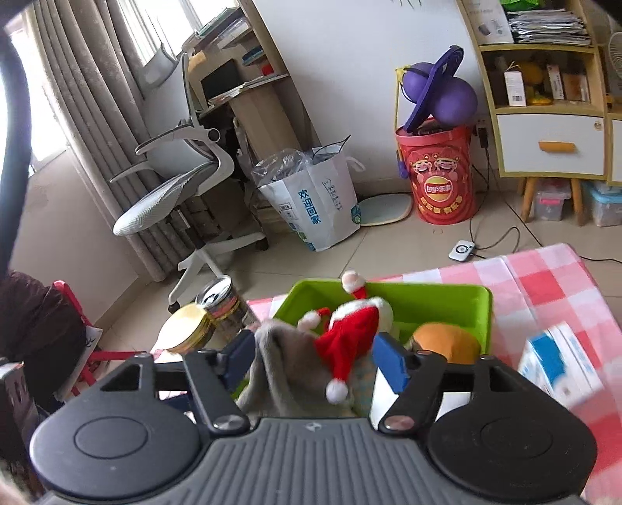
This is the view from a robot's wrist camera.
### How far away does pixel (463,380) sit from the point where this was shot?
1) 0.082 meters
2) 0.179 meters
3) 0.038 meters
1

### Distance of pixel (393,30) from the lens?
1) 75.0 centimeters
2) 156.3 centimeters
1

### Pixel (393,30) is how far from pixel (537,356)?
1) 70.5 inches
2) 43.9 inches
2

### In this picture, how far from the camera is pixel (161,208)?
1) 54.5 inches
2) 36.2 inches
2

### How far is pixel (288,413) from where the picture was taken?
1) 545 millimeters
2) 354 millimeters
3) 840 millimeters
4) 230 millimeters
4

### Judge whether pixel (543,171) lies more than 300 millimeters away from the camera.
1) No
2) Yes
2

